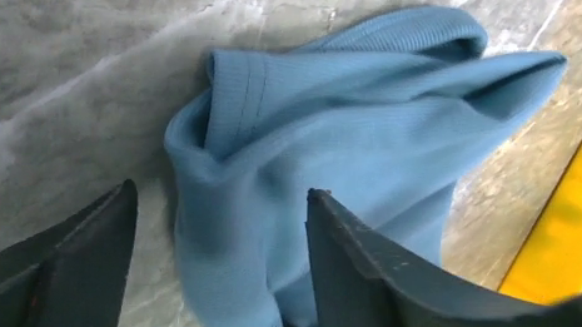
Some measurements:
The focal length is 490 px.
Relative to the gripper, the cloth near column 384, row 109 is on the right.
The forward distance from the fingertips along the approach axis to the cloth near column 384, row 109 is 44 mm.
